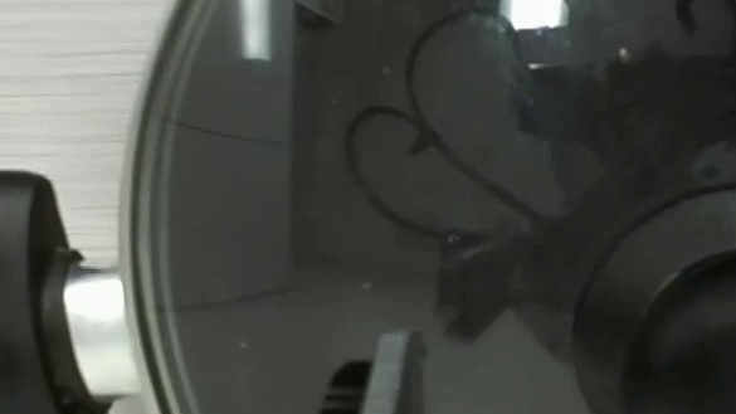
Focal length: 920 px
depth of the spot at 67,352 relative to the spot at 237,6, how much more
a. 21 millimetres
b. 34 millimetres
b.
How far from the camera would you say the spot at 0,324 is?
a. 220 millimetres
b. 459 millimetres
a.
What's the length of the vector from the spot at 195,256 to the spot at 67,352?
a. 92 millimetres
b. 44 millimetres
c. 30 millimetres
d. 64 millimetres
b.
